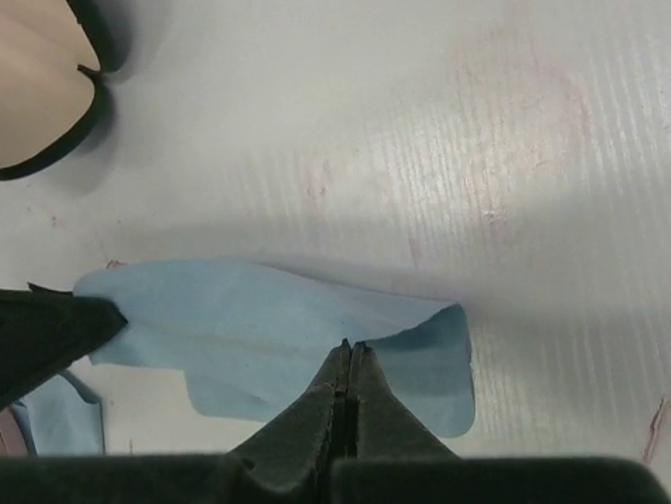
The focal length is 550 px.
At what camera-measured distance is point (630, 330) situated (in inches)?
5.93

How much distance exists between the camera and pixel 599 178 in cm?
15.1

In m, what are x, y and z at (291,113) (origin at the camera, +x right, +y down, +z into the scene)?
(-0.015, -0.049, 0.203)

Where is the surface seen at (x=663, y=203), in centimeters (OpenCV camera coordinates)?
(8.8, -1.3, 14.3)

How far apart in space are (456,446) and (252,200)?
0.388 ft

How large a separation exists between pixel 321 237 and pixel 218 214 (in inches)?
1.95

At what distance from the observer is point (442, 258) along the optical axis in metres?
0.18

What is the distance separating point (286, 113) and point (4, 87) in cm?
14.4

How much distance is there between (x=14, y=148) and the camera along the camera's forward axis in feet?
0.76

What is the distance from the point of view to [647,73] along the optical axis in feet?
0.47

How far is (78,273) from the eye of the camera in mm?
281

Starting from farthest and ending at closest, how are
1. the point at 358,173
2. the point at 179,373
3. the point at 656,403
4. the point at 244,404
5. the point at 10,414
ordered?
the point at 10,414
the point at 179,373
the point at 244,404
the point at 358,173
the point at 656,403

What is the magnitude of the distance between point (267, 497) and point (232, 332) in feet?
0.52

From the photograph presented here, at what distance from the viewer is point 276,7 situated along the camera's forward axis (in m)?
0.20

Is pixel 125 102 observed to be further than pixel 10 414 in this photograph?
No

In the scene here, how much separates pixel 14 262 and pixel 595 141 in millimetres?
294

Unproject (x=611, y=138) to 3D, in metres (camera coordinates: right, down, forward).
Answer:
(0.076, -0.031, 0.148)

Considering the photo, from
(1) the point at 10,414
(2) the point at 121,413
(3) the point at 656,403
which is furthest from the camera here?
(1) the point at 10,414

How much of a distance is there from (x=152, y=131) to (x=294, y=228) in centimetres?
8.1

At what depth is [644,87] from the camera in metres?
0.14

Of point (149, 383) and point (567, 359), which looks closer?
point (567, 359)

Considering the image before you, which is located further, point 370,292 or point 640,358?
point 370,292

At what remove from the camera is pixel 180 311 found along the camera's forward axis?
201 millimetres
